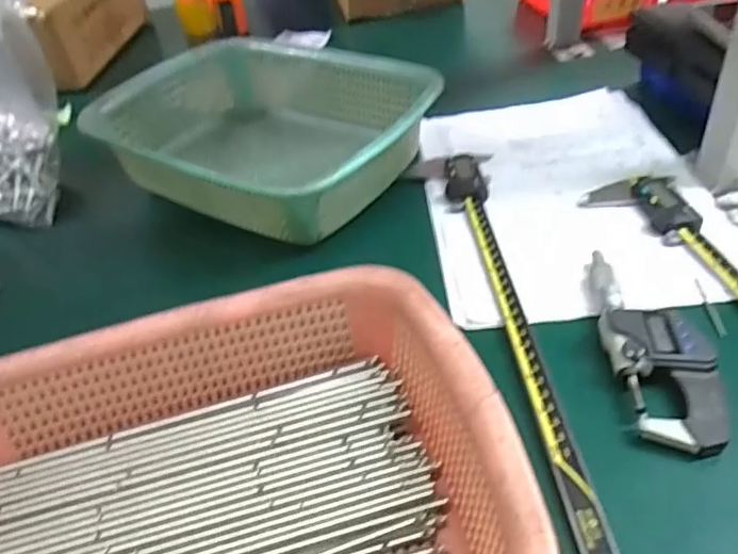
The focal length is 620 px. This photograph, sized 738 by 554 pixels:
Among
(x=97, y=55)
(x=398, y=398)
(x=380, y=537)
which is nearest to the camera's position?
(x=380, y=537)

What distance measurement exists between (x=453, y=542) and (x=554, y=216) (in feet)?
0.915

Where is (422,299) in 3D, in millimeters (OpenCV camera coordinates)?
(29, 13, 339)

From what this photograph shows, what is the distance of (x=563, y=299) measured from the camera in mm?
421

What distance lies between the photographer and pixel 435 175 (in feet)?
1.806

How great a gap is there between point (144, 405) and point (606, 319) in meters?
0.288

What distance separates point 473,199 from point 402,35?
1.524 feet

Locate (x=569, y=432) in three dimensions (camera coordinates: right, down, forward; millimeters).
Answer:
(111, 86, 343)

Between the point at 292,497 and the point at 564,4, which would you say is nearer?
the point at 292,497

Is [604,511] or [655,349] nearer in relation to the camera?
[604,511]

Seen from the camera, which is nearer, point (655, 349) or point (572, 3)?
point (655, 349)

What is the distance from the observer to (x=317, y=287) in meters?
0.364

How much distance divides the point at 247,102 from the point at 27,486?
1.473 feet

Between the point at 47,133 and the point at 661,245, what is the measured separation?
55.9cm

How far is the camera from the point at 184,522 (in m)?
0.316

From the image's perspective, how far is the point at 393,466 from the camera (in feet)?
1.083

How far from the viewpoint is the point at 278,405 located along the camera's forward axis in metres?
0.357

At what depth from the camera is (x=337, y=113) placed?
0.637 meters

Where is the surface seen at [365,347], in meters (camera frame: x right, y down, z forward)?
(-0.002, 0.044, 0.385)

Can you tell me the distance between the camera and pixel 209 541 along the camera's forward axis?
1.017 ft

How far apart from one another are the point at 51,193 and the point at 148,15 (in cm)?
47.0

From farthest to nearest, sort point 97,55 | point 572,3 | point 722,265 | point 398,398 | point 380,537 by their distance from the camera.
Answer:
point 97,55, point 572,3, point 722,265, point 398,398, point 380,537

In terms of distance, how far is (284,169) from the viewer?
0.580 meters
